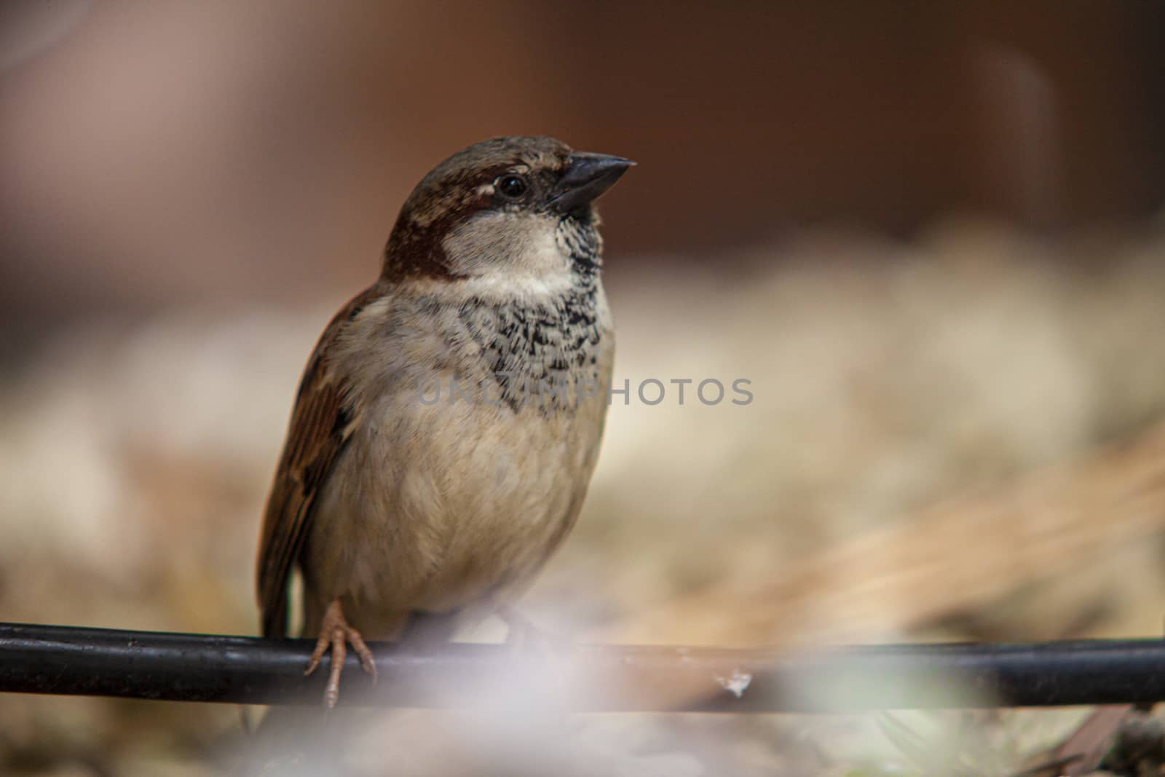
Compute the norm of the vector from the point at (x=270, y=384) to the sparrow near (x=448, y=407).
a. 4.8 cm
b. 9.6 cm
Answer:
b. 9.6 cm
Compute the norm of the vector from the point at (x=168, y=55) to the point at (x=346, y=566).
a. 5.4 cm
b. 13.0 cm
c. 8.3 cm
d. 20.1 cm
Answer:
c. 8.3 cm
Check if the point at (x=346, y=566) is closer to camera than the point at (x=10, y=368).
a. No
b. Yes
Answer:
b. Yes
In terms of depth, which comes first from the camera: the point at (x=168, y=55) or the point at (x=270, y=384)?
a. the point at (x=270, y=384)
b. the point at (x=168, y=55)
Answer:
b. the point at (x=168, y=55)
